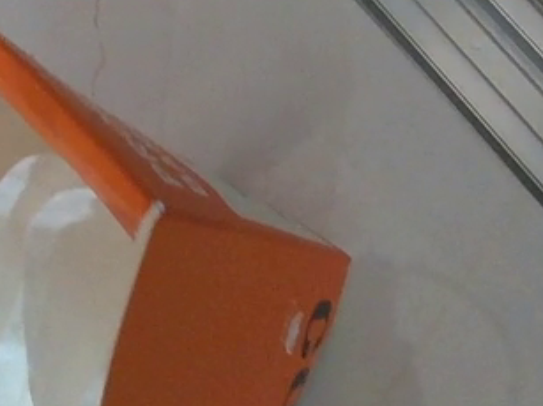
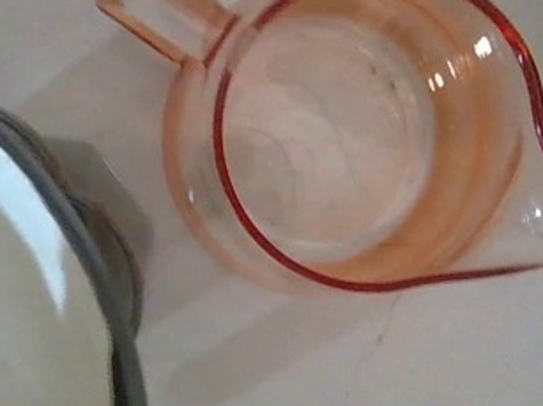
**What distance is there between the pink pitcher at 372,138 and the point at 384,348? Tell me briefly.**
Approximately 7.5 cm.

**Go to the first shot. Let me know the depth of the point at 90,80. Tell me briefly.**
Looks like 23.4 cm.

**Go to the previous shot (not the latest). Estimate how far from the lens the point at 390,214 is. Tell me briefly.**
21.9 cm or so.

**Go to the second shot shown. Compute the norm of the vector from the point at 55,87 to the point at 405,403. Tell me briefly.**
Close to 16.9 cm.

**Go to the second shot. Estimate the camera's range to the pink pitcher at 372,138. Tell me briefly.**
25.1 cm from the camera.

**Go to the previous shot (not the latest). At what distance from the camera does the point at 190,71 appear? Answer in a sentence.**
I'd estimate 23.1 cm.

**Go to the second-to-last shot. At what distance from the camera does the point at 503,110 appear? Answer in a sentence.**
It's about 22.3 cm away.

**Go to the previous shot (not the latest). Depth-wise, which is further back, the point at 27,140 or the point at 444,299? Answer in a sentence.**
The point at 444,299 is farther.

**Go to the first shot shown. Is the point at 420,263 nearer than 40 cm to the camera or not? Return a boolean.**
True

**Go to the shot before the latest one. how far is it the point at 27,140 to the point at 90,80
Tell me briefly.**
~13.9 cm

